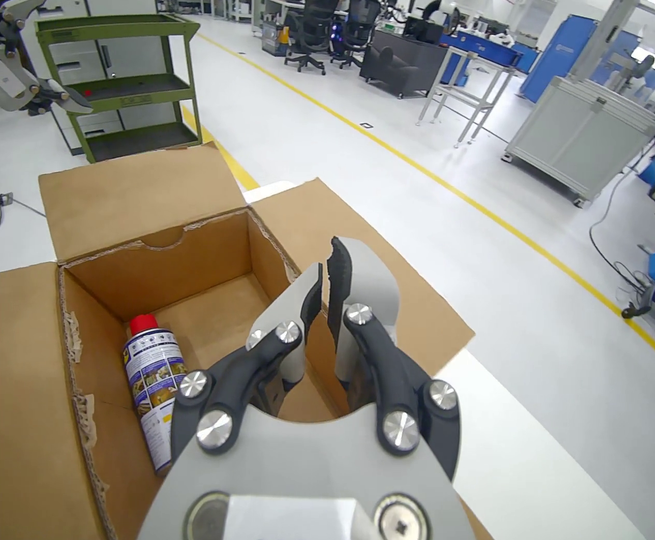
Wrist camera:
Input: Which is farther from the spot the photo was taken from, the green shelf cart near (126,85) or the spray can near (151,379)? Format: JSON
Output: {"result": "green shelf cart"}
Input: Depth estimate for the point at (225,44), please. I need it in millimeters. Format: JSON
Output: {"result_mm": 3550}
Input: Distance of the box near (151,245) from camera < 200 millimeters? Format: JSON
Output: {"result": false}
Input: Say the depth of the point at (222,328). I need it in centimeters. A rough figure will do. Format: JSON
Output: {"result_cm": 39}
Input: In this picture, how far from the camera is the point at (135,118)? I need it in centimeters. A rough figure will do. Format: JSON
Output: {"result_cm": 145}
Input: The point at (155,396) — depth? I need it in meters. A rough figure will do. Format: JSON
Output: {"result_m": 0.27}
